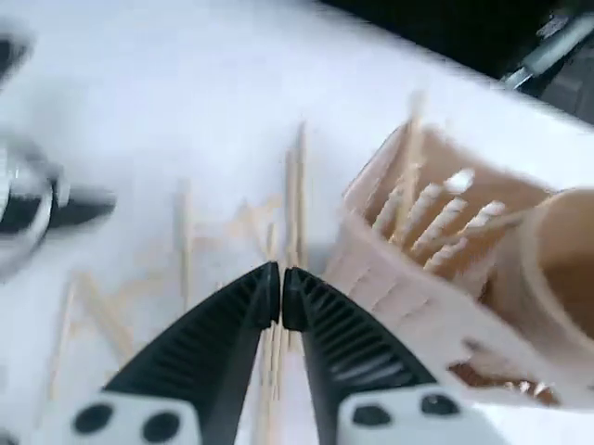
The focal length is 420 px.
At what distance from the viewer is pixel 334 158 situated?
404 mm

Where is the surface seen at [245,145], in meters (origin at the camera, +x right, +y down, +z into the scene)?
(-0.045, -0.069, 0.408)

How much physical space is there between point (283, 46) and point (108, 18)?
0.210 meters

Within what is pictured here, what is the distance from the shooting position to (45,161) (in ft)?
1.277

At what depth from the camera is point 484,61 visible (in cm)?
56.4

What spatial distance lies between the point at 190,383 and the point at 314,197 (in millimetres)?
301

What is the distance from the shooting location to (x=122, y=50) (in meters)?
0.469

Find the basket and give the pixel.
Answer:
(409,279)

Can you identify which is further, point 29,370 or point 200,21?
point 200,21

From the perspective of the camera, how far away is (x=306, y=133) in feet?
1.372

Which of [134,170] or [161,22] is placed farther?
[161,22]

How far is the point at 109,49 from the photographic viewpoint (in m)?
0.469

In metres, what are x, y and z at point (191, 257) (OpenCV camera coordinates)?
(-0.082, 0.033, 0.347)

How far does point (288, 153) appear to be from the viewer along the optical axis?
40.4cm

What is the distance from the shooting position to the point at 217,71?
0.458 metres

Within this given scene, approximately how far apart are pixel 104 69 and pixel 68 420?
0.456 m

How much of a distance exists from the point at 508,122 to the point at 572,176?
0.261ft

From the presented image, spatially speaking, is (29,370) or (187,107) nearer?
(29,370)
